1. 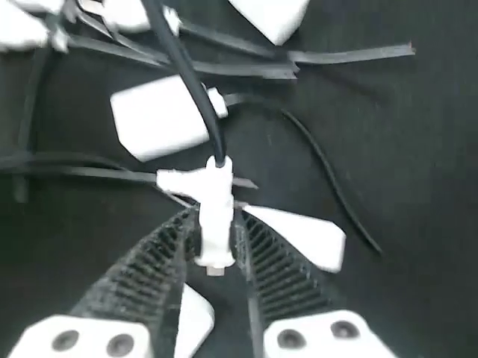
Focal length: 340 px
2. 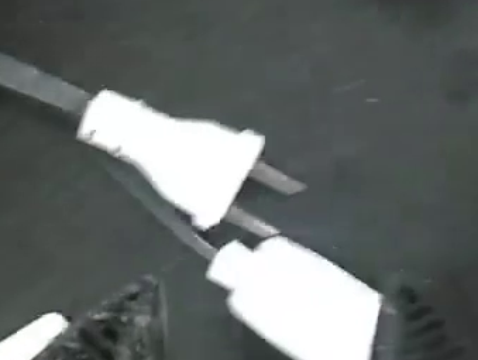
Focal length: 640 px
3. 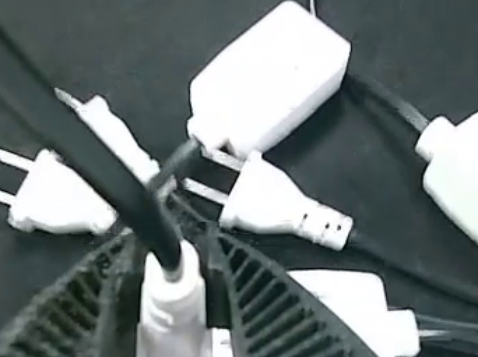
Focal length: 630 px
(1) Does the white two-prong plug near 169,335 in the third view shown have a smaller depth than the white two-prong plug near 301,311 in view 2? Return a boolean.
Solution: true
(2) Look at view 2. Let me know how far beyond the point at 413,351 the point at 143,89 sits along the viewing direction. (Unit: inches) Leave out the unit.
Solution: 2.0
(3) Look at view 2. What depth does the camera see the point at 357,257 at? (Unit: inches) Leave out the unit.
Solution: 6.7
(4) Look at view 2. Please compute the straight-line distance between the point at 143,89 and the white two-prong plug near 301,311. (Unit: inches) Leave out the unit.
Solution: 2.6
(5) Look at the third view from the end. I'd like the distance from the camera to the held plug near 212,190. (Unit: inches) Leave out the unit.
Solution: 4.5
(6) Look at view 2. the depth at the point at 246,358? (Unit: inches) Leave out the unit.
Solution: 6.8
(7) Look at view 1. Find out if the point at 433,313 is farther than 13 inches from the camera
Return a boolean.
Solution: false
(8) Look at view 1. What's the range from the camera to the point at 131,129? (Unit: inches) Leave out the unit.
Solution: 6.7
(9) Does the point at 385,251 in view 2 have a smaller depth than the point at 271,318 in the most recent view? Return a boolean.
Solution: false
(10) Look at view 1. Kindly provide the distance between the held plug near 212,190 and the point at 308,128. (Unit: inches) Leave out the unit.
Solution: 4.0
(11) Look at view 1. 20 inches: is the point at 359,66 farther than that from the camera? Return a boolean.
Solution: false
